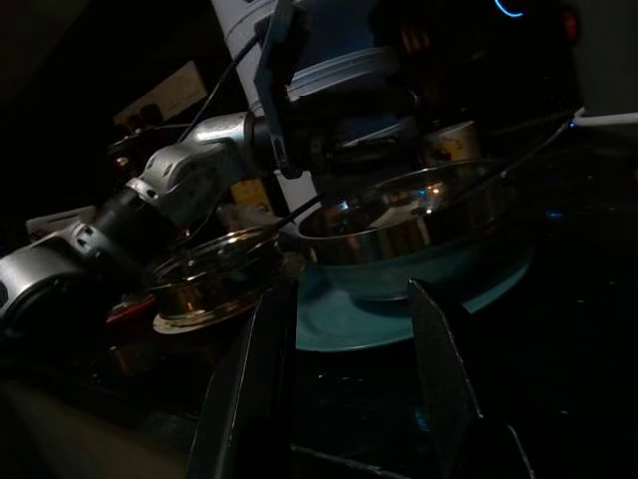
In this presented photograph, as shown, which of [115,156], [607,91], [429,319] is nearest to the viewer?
[429,319]

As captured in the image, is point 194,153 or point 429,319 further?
point 194,153

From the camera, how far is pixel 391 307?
11.53 inches

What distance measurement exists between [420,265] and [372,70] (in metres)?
0.371

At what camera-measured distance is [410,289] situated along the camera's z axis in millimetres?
111

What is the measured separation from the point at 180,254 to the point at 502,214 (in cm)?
41.0

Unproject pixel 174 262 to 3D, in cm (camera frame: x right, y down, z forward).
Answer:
(-18.5, 4.5, 51.8)

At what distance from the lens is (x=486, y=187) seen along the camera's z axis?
25.4 centimetres

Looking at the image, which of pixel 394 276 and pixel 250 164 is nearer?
pixel 394 276

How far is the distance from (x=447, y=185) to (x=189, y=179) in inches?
8.44

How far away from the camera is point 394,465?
0.526ft

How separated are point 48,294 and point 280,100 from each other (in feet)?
0.691

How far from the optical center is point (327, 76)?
0.532 metres

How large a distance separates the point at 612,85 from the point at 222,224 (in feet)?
2.154

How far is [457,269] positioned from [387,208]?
0.345 ft

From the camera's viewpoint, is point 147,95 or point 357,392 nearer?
point 357,392

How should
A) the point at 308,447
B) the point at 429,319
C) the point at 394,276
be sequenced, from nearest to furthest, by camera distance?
1. the point at 429,319
2. the point at 308,447
3. the point at 394,276

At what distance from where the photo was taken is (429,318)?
9.3 cm

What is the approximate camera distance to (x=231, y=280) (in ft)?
1.314

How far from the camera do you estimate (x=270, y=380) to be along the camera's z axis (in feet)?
0.228

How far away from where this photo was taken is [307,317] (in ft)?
1.049

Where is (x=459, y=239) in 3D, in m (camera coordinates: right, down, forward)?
(0.089, 0.007, 0.250)

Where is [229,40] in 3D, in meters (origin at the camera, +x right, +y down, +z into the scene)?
(-0.122, -0.262, 0.558)
